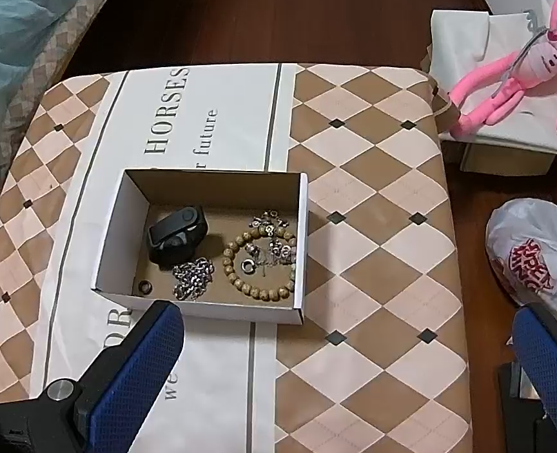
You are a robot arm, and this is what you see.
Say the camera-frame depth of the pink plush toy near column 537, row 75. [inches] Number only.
26.8
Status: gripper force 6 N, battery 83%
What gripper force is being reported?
6 N
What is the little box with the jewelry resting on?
A diamond-patterned cloth
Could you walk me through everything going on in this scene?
A small open box holding a black wristband, a beaded bracelet and some silvery chain jewelry sits on a surface covered with a brown and cream diamond-patterned cloth. To the right are a pink plush toy and a white plastic bag with a red design, with dark reddish-brown flooring around. Two gripper fingers with blue pads reach in from the lower edges.
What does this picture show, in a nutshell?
A robot gripper's view of a small open box of jewelry and a black wristband on a patterned covering.
